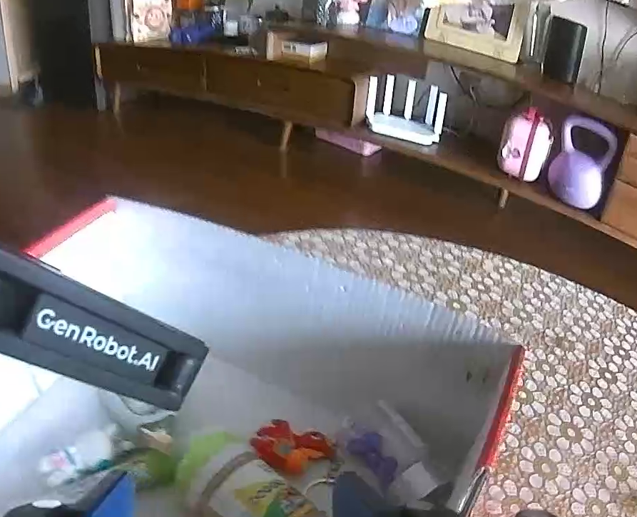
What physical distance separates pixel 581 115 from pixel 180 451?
1.511m

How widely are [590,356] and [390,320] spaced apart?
251mm

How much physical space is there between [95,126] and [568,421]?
7.124 ft

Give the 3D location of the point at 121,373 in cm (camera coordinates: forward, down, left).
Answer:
(11.6, 2.6, 4.6)

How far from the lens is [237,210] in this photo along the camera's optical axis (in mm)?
1586

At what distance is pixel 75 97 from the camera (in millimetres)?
2232

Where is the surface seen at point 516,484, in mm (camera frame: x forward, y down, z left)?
(312, 141, -135)

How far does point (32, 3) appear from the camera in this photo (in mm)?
2066

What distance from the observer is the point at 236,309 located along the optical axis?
342mm

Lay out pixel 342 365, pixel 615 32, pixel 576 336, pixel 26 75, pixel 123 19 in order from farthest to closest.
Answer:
pixel 26 75 > pixel 123 19 > pixel 615 32 > pixel 576 336 > pixel 342 365

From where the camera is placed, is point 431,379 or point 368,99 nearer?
point 431,379

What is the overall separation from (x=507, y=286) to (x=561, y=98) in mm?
1128

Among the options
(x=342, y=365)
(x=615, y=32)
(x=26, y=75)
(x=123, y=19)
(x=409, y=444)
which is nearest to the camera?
(x=409, y=444)

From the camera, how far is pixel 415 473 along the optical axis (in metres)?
0.265

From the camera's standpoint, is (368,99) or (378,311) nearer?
(378,311)

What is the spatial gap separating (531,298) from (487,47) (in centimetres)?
141.9

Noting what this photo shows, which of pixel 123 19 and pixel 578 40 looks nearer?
pixel 578 40

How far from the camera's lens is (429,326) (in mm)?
282

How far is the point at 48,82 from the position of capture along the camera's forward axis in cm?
227.3

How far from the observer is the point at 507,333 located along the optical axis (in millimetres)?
439

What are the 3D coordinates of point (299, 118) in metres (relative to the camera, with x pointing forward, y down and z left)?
(1.794, -0.485, 0.053)

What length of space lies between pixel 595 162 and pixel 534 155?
188mm

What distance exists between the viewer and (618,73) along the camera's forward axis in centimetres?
150.6
